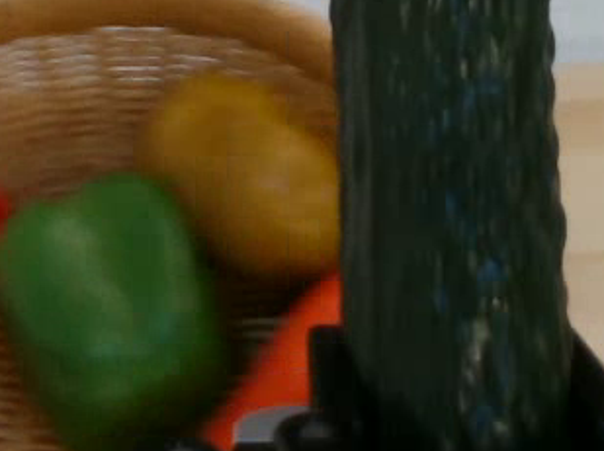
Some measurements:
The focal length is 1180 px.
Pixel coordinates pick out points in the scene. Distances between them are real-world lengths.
straight-line distance the point at 313,18 to the point at 69,272: 0.127 m.
the point at 352,356/the point at 311,73 closer to camera: The point at 352,356.
nearer of the point at 112,34 and the point at 474,424: The point at 474,424.
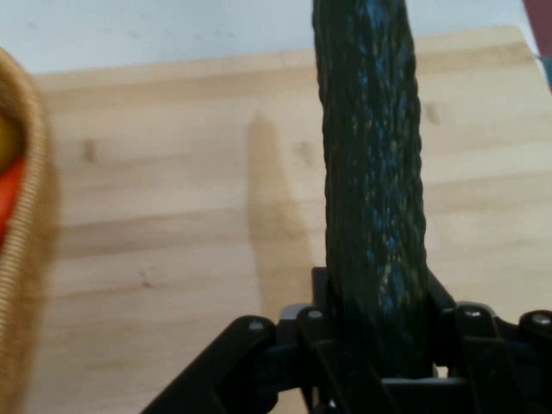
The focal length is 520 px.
straight-line distance the point at 427,188 to the point at 16,354: 0.273 m.
the point at 467,29/the point at 400,110 closer to camera: The point at 400,110.
nearer of the point at 427,188 and the point at 104,359: The point at 104,359.
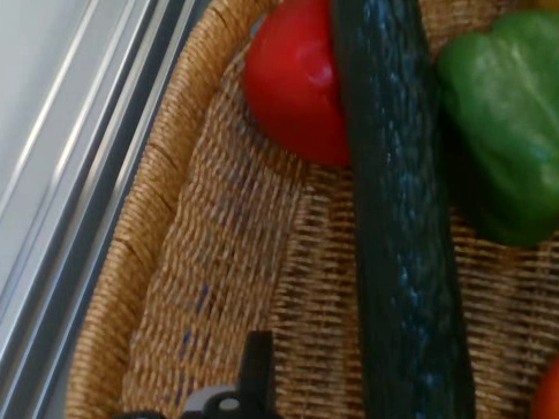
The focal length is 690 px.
straight-line distance the point at 327,402 to the point at 466,155: 0.115 m.
nearer of the point at 475,266 and the point at 508,109: The point at 508,109.
